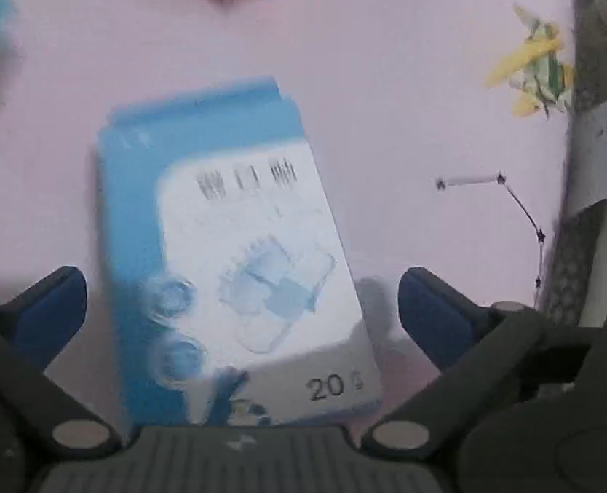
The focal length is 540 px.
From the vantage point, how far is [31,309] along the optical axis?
0.329ft

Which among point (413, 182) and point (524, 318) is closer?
point (524, 318)

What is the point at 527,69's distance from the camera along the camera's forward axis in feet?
0.848

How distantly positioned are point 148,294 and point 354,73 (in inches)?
5.68

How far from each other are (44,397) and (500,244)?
0.650 feet

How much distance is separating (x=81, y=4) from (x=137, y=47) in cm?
5.4

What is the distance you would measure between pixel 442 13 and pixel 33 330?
0.843 feet

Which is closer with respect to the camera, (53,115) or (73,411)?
(73,411)

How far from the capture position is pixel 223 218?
0.639ft

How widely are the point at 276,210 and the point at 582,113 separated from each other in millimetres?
155

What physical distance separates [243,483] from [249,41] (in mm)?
244

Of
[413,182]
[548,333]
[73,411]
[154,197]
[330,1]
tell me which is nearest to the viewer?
[73,411]

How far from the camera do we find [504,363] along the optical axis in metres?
0.079

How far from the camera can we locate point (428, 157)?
23.6 cm

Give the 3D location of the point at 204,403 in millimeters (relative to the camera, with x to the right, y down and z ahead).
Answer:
(-31, 52, 172)

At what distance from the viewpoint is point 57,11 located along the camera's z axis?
0.267m

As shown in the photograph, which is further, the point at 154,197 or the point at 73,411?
the point at 154,197

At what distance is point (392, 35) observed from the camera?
263 millimetres

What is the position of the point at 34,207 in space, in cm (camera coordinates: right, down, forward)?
(-11.8, -1.4, 22.2)

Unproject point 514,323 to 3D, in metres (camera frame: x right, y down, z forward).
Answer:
(0.037, 0.015, 0.092)

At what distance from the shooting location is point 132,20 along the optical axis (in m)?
0.265

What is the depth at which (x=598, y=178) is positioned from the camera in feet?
0.660

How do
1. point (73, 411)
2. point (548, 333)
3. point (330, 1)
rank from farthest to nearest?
point (330, 1) → point (548, 333) → point (73, 411)
